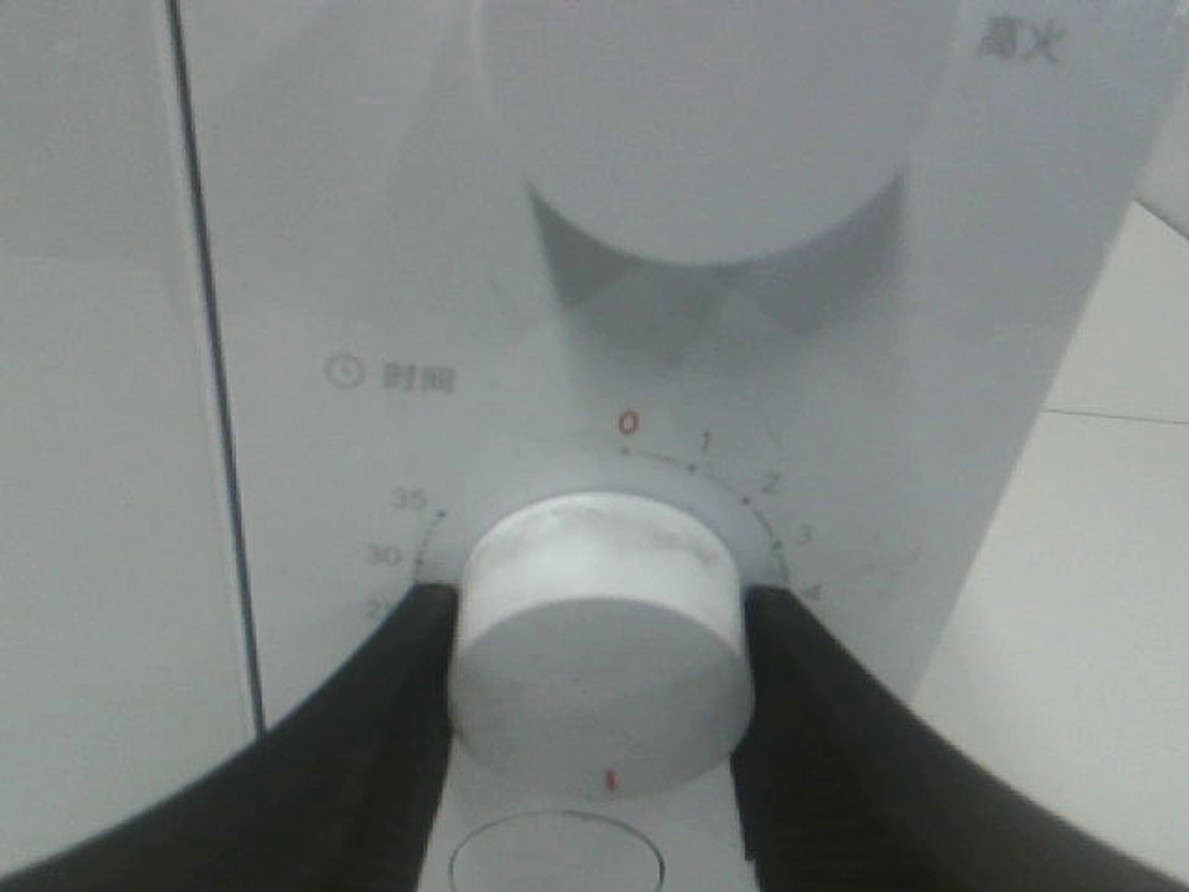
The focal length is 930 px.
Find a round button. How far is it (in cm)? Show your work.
Position in the image: (558, 866)
Opposite edges: (454, 851), (658, 851)
Size in the image = 658 - 454 = 204 px
Actual size ≈ 3.3 cm
Depth = focal length · actual size / size in the image = 930 · 3.3 / 204 = 15.0 cm
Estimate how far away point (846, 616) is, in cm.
10.3
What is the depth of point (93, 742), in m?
0.134
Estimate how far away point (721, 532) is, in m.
0.115
